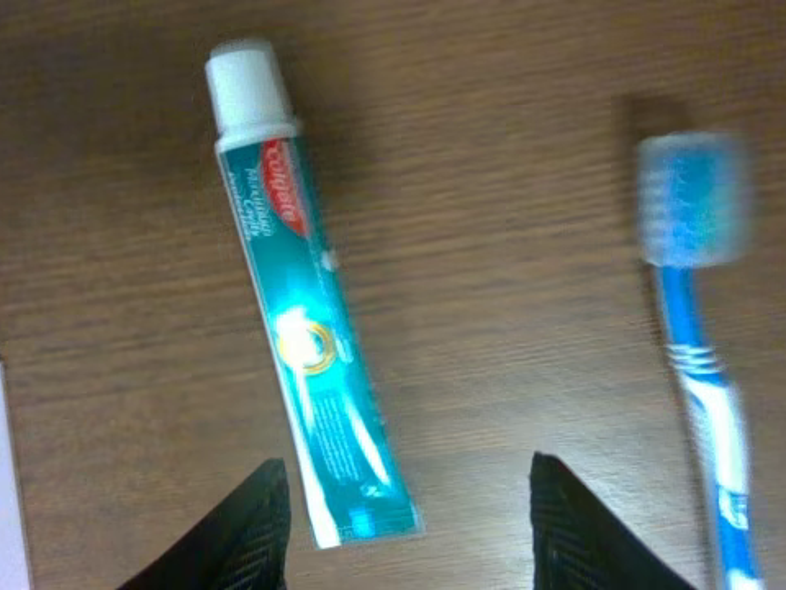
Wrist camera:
fingertips—the blue-and-white toothbrush located at (x=690, y=166) distance?
[a] 11.8 centimeters
[b] 45.4 centimeters
[c] 23.2 centimeters
[d] 6.0 centimeters
Answer: a
Give me the depth of the teal toothpaste tube located at (x=359, y=502).
[a] 141.8 centimeters
[b] 67.9 centimeters
[c] 32.5 centimeters
[d] 15.6 centimeters
Answer: d
Are you pointing at the teal toothpaste tube located at (x=359, y=502) closely enough that the miss is under 2 centimeters?
[a] No
[b] Yes
Answer: a
